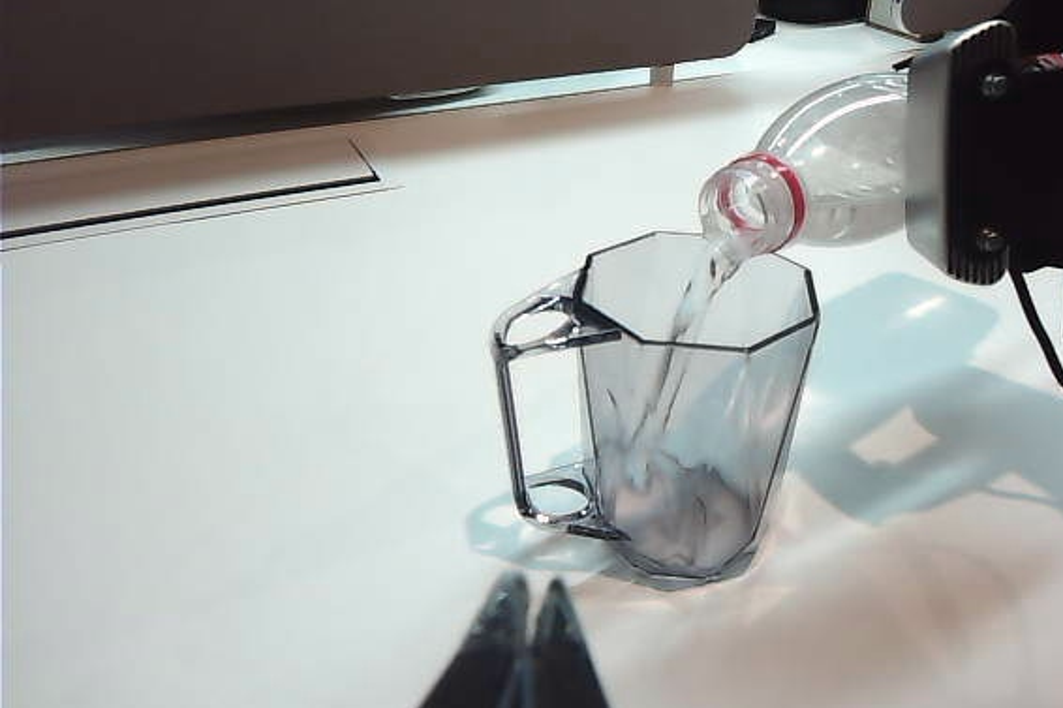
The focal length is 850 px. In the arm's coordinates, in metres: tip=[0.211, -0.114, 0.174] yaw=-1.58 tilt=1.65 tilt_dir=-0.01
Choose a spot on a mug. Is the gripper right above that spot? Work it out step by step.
Mug: pixel (695, 361)
Going straight down, the gripper lands: below the picture
Gap right in the picture ~ 0.031 m
Gap up in the picture ~ 0.150 m
Picture right, in the arm's axes = (cos(yaw), sin(yaw)) = (cos(-1.58), sin(-1.58)) = (-0.009, -1.000)
Picture up, in the arm's axes = (-sin(yaw), cos(yaw)) = (1.000, -0.009)
Move = gap right * picture right + gap up * picture up = 0.031 * (-0.009, -1.000) + 0.150 * (1.000, -0.009) = (0.150, -0.032) m
Target = tip + move = (0.211, -0.114) + (0.150, -0.032) = (0.361, -0.146) m
Length of the move = sqrt(0.150**2 + (-0.032)**2) = 0.153 m
Lined up (within 0.02 m)? 0.153 >= 0.02, so no
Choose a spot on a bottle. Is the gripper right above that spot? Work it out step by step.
Bottle: pixel (819, 183)
Going straight down, the gripper lands: below the picture
Gap right in the picture ~ 0.075 m
Gap up in the picture ~ 0.204 m
Picture right, in the arm's axes = (cos(yaw), sin(yaw)) = (cos(-1.58), sin(-1.58)) = (-0.009, -1.000)
Picture up, in the arm's axes = (-sin(yaw), cos(yaw)) = (1.000, -0.009)
Move = gap right * picture right + gap up * picture up = 0.075 * (-0.009, -1.000) + 0.204 * (1.000, -0.009) = (0.203, -0.077) m
Target = tip + move = (0.211, -0.114) + (0.203, -0.077) = (0.414, -0.191) m
Length of the move = sqrt(0.203**2 + (-0.077)**2) = 0.217 m
Lined up (within 0.02 m)? 0.217 >= 0.02, so no
